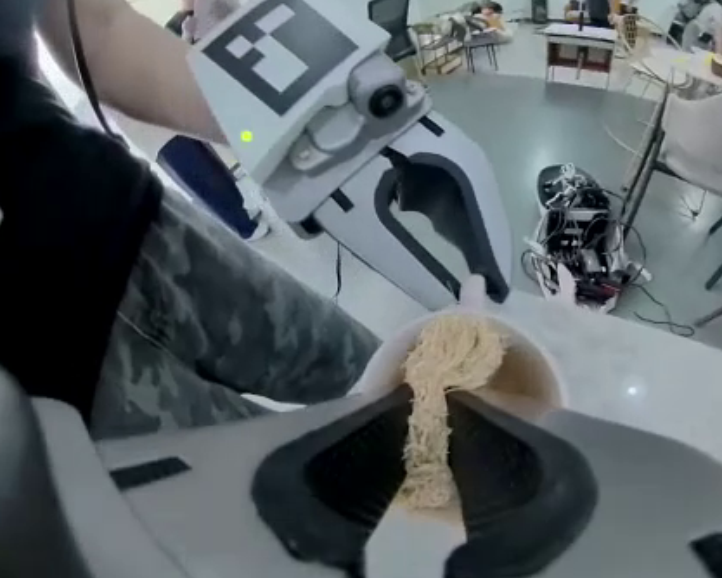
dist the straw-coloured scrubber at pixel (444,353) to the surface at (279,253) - 1.56m
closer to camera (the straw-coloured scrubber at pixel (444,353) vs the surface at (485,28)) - the straw-coloured scrubber at pixel (444,353)
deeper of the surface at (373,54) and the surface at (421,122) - the surface at (421,122)
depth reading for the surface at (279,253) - 1.56m
